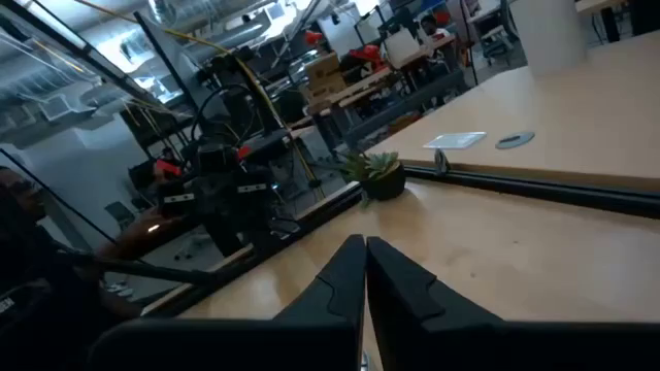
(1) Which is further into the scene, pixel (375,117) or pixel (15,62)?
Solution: Pixel (15,62)
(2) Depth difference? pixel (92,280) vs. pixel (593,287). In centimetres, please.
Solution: Approx. 37.7 cm
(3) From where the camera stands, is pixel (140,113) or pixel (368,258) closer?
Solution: Pixel (368,258)
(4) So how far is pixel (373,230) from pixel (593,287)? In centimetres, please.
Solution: Approx. 36.6 cm
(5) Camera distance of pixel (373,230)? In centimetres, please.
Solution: Approx. 62.9 cm
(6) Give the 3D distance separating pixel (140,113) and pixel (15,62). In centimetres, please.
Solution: Approx. 133.6 cm
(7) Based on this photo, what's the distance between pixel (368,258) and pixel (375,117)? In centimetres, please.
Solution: Approx. 276.4 cm
